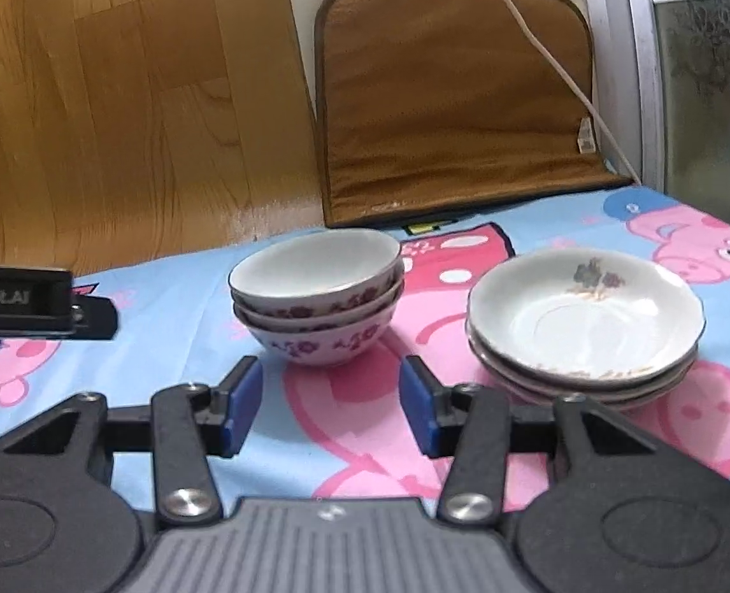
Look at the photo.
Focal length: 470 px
I want to know how far the surface at (691, 439) is from the camera. Give it in metres. -> 0.159
Under 0.2 m from the camera, the surface at (238, 56)? (yes/no) -> No.
Depth-wise, which is further back, the surface at (334, 539) or the surface at (329, 58)? -> surface at (329, 58)
Find the distance between the surface at (329, 58) and the surface at (591, 160). Give it in metres. -> 0.362
Taking the surface at (697, 320) as the closer one, how much farther is the surface at (591, 160) in metres? -> 0.393
From this vantage point, how far off is the surface at (379, 355) in metres? -> 0.253
Tell me the distance between the surface at (334, 539) and the surface at (238, 56). Give it in metres. -> 0.539
